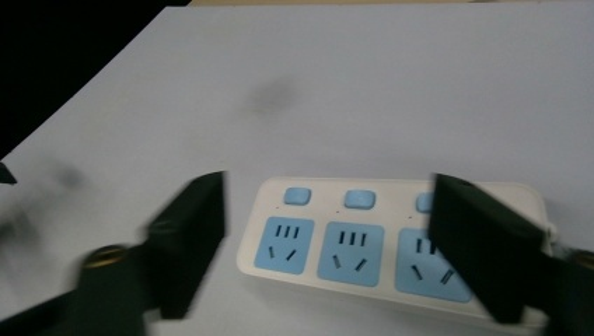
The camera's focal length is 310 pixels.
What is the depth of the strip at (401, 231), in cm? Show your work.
Real span ~ 6.8 cm
Edge pixels: (387, 298), (413, 180)
Span in pixels = sqrt((413 - 387)**2 + (298 - 180)**2) = 121 px
Distance = focal length * real span / span in pixels = 310 * 6.8 / 121 = 17.4 cm
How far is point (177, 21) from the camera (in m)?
0.537
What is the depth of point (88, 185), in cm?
35.9
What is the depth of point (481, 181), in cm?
19.0
